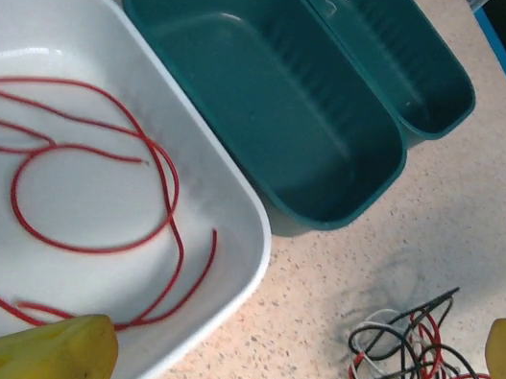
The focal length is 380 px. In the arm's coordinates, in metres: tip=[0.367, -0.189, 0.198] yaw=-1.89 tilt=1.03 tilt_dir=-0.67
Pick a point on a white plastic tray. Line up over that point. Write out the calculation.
White plastic tray: pixel (55, 26)
Spot straight below the gripper: (183, 360)
Error right in the image ≈ -0.112 m
Error up in the image ≈ 0.211 m
Image right, in the arm's axes = (cos(yaw), sin(yaw)) = (cos(-1.89), sin(-1.89)) = (-0.314, -0.949)
Image up, in the arm's axes = (-sin(yaw), cos(yaw)) = (0.949, -0.314)
Move = error right × image right + error up × image up = -0.112 × (-0.314, -0.949) + 0.211 × (0.949, -0.314) = (0.235, 0.040) m
Goal = tip + move = (0.367, -0.189) + (0.235, 0.040) = (0.602, -0.149) m
Distance to move = √(0.235² + 0.040²) = 0.238 m
Already lined up (within 0.02 m)? 0.238 ≥ 0.02, so no
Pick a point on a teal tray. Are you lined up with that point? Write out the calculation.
Teal tray: pixel (278, 90)
Spot straight below the gripper: (183, 360)
Error right in the image ≈ 0.072 m
Error up in the image ≈ 0.251 m
Image right, in the arm's axes = (cos(yaw), sin(yaw)) = (cos(-1.89), sin(-1.89)) = (-0.314, -0.949)
Image up, in the arm's axes = (-sin(yaw), cos(yaw)) = (0.949, -0.314)
Move = error right × image right + error up × image up = 0.072 × (-0.314, -0.949) + 0.251 × (0.949, -0.314) = (0.216, -0.147) m
Goal = tip + move = (0.367, -0.189) + (0.216, -0.147) = (0.583, -0.336) m
Distance to move = √(0.216² + (-0.147)²) = 0.261 m
Lined up (within 0.02 m)? 0.261 ≥ 0.02, so no
